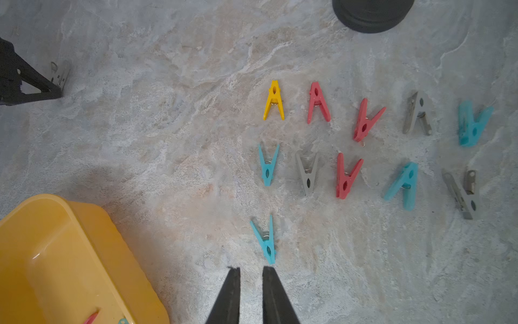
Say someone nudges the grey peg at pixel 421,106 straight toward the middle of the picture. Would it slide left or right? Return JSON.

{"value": "left"}

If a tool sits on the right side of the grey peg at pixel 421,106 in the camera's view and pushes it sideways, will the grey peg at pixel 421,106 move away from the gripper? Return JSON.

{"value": "no"}

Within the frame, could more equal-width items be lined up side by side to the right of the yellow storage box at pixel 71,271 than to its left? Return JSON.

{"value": "yes"}

